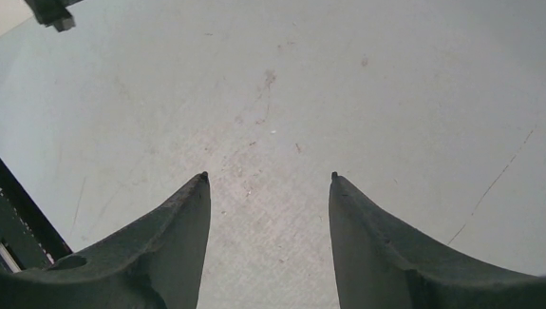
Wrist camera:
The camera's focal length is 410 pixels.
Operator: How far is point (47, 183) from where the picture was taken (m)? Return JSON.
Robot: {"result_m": 0.413}
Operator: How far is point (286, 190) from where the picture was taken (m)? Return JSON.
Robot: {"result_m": 0.312}
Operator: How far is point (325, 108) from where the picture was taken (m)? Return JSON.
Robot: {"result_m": 0.292}
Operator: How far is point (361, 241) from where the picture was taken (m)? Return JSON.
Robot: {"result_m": 0.096}
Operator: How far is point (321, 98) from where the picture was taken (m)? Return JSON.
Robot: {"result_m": 0.292}
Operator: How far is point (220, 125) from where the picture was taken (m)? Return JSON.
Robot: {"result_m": 0.327}
